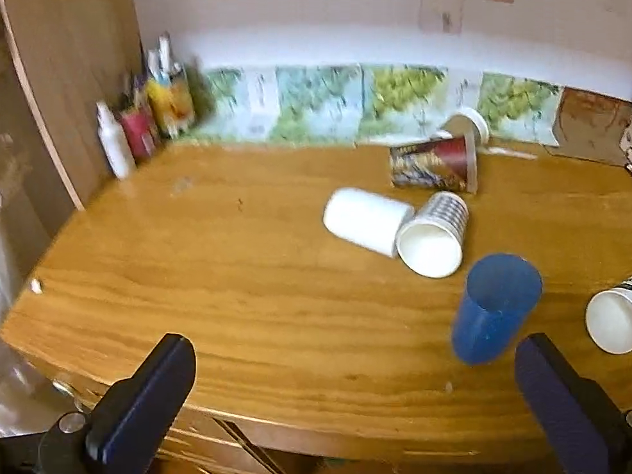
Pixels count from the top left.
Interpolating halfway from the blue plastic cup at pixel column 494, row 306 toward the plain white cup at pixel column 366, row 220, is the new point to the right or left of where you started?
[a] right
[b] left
[b] left
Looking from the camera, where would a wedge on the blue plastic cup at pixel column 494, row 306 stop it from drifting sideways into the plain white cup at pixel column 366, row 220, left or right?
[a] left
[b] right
[a] left
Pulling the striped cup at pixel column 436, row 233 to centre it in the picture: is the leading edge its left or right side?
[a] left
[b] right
[a] left
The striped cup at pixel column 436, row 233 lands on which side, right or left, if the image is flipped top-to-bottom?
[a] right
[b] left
[a] right
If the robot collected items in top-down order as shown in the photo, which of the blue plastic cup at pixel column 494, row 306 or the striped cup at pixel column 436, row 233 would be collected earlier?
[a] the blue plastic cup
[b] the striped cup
[b] the striped cup
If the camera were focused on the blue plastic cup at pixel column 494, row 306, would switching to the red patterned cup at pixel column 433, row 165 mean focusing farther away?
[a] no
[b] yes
[b] yes
